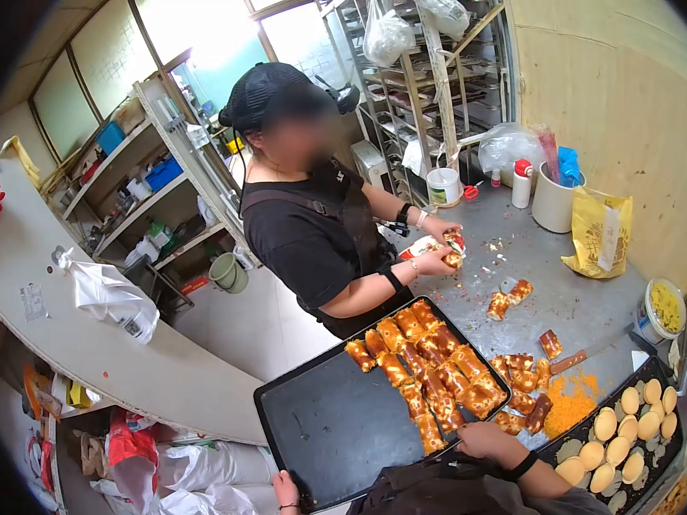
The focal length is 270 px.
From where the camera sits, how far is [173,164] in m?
1.434

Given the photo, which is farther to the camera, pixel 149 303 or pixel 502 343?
pixel 149 303

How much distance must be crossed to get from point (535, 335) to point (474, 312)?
198 millimetres

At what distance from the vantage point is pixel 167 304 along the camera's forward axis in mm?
2267

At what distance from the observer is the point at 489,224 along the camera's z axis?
863 mm

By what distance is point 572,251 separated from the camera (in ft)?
2.086

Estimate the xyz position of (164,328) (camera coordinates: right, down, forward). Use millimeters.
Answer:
(-1177, 444, 1394)

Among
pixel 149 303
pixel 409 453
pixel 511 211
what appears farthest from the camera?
pixel 511 211

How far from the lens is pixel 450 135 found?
0.838 m

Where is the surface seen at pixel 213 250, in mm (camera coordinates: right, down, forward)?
(-1299, -75, 2419)

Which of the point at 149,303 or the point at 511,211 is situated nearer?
the point at 149,303

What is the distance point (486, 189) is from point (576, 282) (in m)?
0.559

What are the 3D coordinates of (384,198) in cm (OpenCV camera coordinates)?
(13.5, -19.6, 85.9)

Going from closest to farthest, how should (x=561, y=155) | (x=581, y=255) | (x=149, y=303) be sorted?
(x=581, y=255) → (x=561, y=155) → (x=149, y=303)

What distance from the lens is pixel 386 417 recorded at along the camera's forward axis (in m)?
0.558

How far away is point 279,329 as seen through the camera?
72.06 inches

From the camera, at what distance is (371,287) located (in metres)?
0.621

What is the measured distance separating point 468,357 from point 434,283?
11.32 inches

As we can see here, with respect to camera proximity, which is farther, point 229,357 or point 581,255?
point 229,357

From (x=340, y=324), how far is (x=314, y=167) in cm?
47.2

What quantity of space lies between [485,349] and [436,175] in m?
0.682

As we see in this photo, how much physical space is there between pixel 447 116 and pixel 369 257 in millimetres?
590

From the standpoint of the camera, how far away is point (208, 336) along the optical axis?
1845 mm
